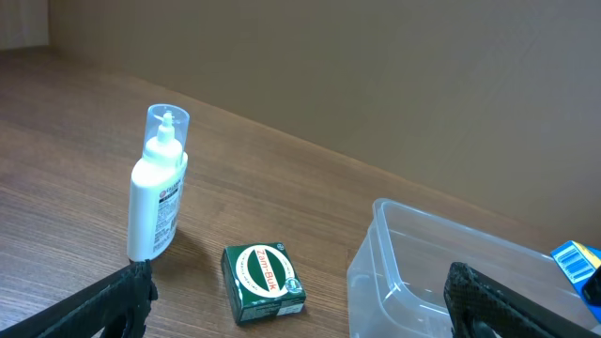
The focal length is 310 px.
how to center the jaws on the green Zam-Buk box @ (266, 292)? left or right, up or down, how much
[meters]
0.029 m left, 0.135 m down
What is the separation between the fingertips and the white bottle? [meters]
around 0.174 m
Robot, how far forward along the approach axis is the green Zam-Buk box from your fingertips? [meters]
around 0.115 m
